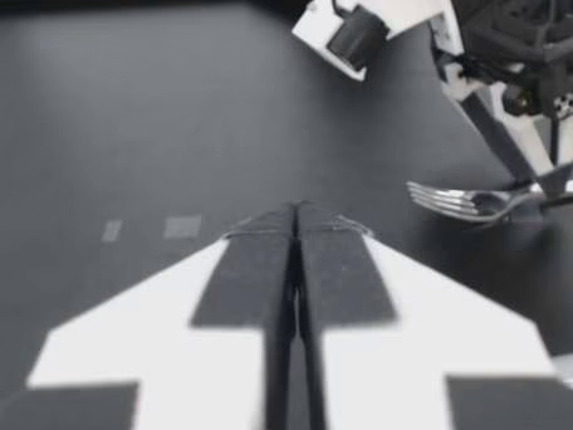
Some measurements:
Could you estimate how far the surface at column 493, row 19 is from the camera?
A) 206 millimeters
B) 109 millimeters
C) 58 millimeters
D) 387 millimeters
D

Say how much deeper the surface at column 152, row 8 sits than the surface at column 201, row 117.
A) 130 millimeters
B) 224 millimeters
A

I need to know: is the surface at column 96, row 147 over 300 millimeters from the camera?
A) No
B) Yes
B

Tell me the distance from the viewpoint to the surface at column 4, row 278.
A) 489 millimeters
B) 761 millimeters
A

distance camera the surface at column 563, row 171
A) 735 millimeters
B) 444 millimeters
B

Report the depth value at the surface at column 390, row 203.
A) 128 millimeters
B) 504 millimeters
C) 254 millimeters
B

